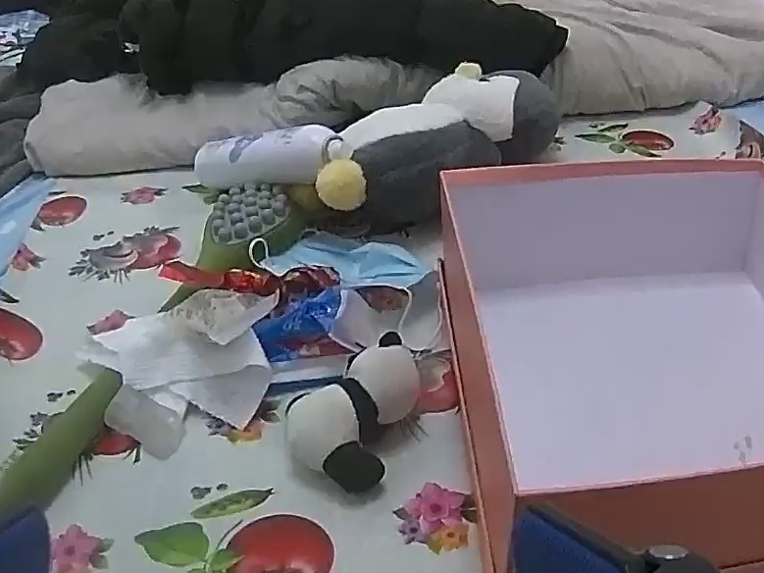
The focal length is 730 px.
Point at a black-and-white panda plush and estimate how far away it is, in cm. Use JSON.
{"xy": [332, 426], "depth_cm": 48.4}
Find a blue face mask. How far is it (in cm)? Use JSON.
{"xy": [360, 262], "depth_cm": 67.9}
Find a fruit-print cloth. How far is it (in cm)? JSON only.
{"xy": [208, 572], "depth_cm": 45.0}
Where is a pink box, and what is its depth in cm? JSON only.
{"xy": [682, 360], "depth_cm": 52.6}
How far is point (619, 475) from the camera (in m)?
0.453
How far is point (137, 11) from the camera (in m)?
0.932
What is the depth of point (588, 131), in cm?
86.0
